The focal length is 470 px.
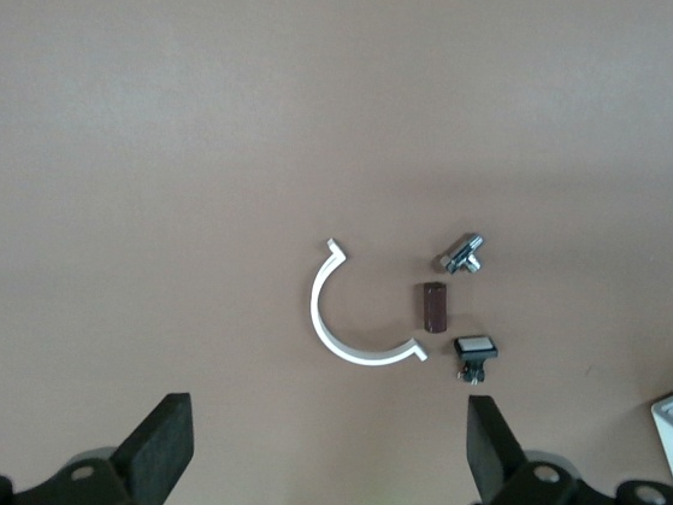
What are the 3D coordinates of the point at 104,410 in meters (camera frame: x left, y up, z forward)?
(0.310, -0.210, 0.637)

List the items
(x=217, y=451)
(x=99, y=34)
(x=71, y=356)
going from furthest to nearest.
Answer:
(x=217, y=451), (x=71, y=356), (x=99, y=34)

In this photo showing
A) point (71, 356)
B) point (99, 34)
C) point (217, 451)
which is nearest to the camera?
point (99, 34)

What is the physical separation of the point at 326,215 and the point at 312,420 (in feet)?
0.940

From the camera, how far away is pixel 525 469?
0.372 ft

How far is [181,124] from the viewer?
1.805 ft

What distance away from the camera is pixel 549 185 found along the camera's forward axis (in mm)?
578

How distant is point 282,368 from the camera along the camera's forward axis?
24.76 inches

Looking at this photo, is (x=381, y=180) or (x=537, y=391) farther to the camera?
(x=537, y=391)

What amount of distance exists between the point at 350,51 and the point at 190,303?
0.366m

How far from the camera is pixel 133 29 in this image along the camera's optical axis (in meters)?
0.524

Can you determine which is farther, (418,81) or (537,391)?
(537,391)

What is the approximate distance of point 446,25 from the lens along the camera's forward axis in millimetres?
529

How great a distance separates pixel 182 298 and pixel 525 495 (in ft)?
1.829

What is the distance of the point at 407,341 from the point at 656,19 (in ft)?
1.640

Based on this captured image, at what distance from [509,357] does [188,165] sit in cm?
49.0

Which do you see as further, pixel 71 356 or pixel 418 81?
pixel 71 356

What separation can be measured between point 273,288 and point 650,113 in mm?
523

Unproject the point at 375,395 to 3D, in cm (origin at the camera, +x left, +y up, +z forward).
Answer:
(-5.3, -19.7, 64.3)

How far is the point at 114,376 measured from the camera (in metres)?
0.626

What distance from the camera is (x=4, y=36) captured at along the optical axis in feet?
1.717

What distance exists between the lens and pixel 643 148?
57.0 cm

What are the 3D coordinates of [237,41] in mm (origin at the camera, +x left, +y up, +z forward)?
(112, 239, 529)
